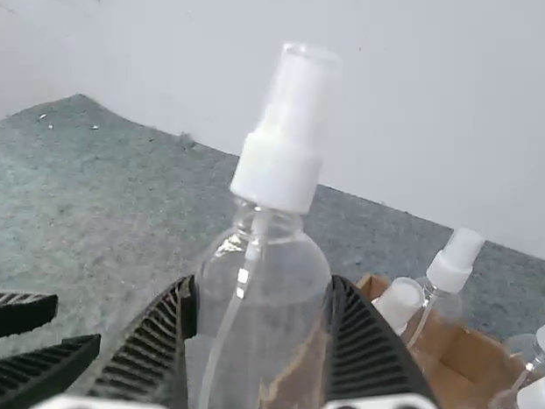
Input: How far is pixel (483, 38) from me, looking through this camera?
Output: Approx. 370 mm
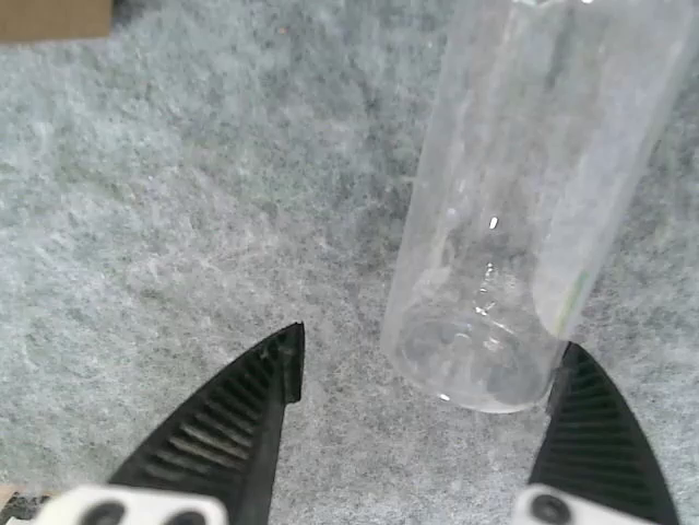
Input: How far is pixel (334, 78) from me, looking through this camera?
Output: Approx. 119 mm
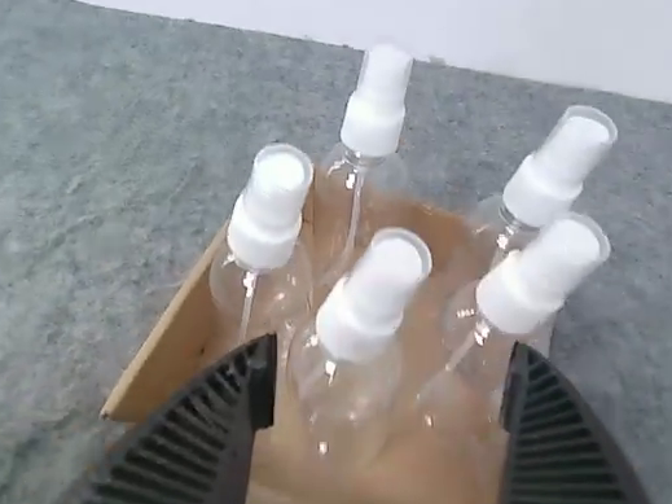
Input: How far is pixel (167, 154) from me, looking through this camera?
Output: Approx. 383 mm
